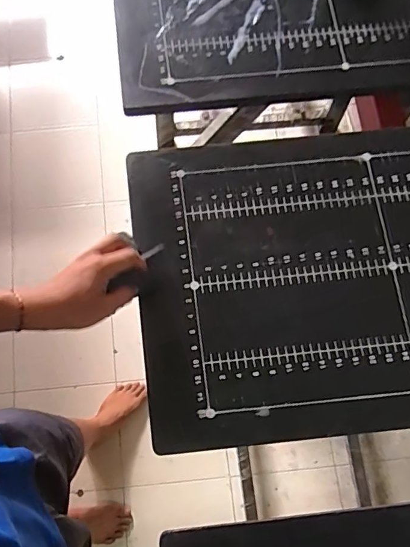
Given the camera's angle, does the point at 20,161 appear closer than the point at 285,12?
No

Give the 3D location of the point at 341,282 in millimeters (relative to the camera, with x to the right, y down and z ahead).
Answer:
(169, 17, 603)

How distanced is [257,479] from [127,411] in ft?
1.436

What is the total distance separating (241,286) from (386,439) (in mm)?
1091

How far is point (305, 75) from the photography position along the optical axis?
0.744m

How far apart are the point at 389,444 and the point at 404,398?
0.994 metres

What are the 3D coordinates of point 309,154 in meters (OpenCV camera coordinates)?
(0.138, -0.151, 0.679)

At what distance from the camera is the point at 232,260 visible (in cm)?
60.4

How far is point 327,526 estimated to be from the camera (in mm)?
482

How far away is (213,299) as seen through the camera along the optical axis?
1.918 feet

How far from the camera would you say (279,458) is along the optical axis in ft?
4.344

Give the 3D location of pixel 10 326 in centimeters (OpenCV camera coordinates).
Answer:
(-20.7, 5.9, 48.5)

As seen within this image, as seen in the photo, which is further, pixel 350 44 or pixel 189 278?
pixel 350 44

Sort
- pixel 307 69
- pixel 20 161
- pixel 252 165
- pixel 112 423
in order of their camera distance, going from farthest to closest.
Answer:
pixel 20 161 → pixel 112 423 → pixel 307 69 → pixel 252 165

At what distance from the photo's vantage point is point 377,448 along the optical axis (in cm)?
136.5

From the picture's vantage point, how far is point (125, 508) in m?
1.228

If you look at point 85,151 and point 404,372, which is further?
point 85,151

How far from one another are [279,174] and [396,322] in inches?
9.70

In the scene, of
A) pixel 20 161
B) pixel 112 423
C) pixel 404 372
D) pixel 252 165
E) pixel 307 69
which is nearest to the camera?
pixel 404 372

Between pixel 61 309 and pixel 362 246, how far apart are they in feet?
1.252

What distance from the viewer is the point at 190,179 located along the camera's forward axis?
0.654 metres

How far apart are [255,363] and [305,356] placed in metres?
0.061

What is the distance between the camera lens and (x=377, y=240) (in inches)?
24.83
